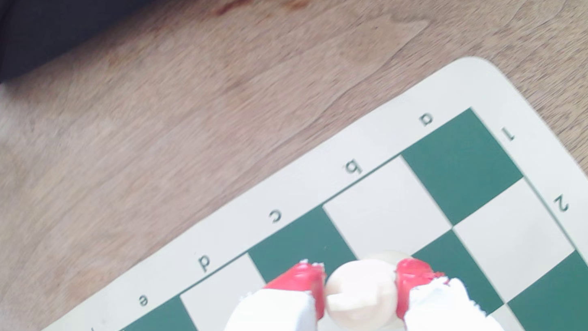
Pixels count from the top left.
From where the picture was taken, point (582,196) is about 17 cm away.
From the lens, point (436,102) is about 20 cm away.
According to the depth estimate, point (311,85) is 22 cm from the camera.
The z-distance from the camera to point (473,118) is 20 cm.
